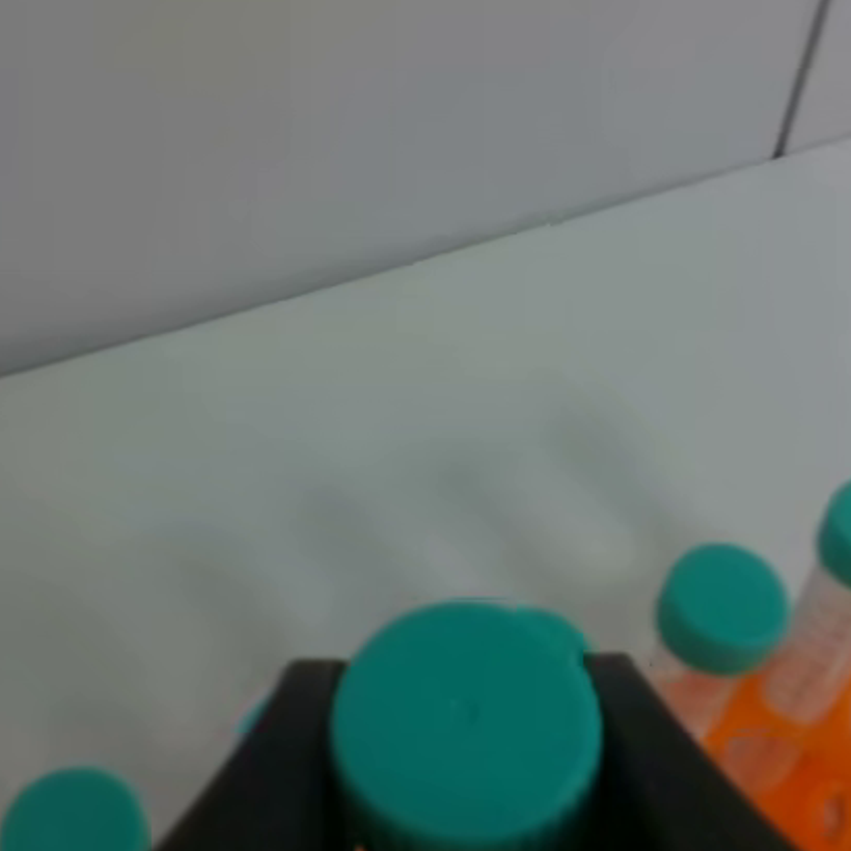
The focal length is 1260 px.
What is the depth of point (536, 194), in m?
0.453
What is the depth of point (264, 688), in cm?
33.8
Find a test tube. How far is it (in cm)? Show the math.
Location: (465, 735)
Edges: (333, 766), (598, 766)
Apparent span = 598 − 333 = 265 px
Real span ≈ 1.9 cm
Depth = focal length × real span / apparent span = 1260 × 1.9 / 265 = 9.0 cm
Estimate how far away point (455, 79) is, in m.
0.400
